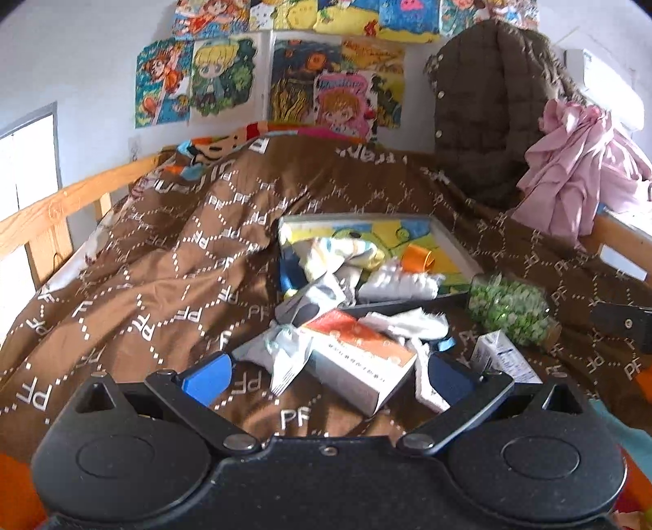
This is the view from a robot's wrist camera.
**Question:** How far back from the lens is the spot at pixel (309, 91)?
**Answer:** Around 101.4 cm.

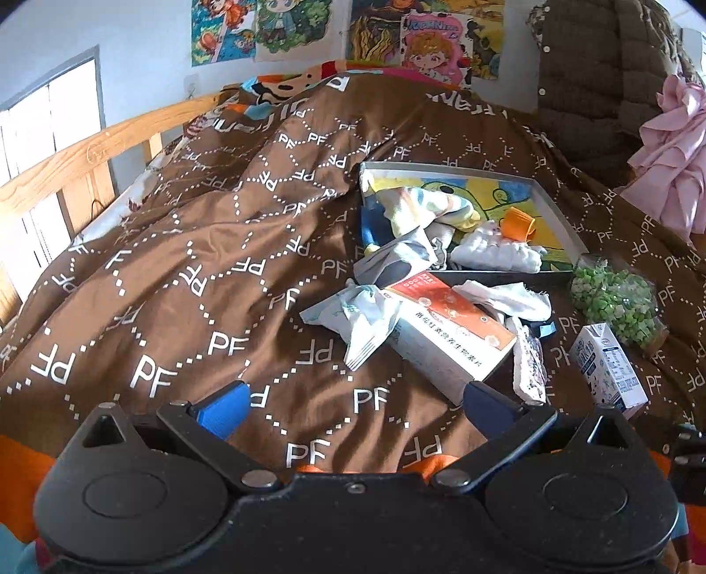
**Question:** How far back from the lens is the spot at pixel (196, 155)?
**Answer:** Around 52.4 cm.

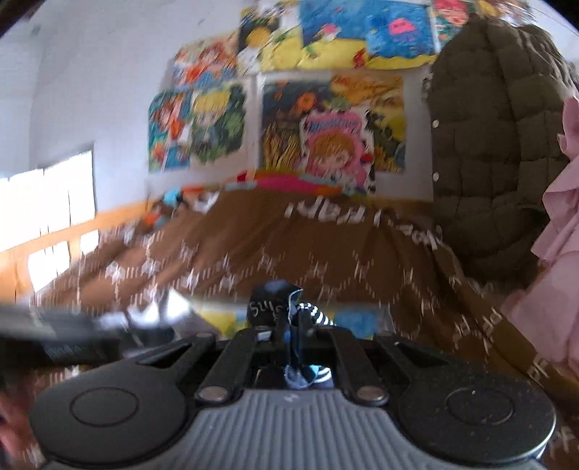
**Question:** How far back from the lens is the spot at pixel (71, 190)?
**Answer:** Around 134.6 cm.

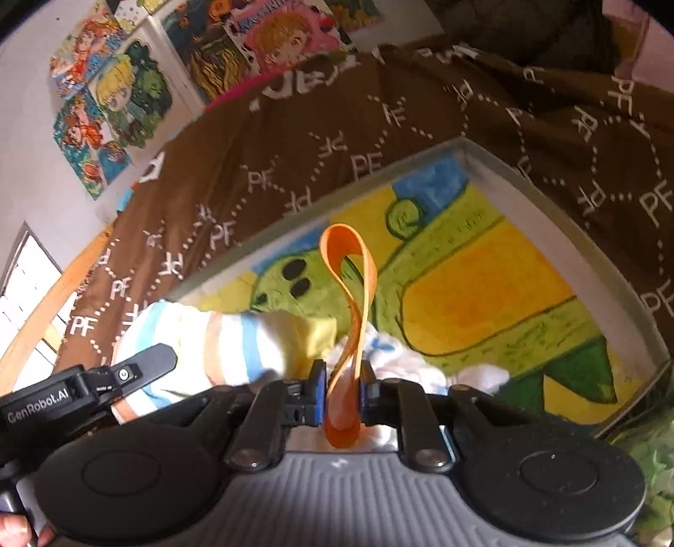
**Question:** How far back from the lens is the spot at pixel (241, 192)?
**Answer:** Around 34.5 cm.

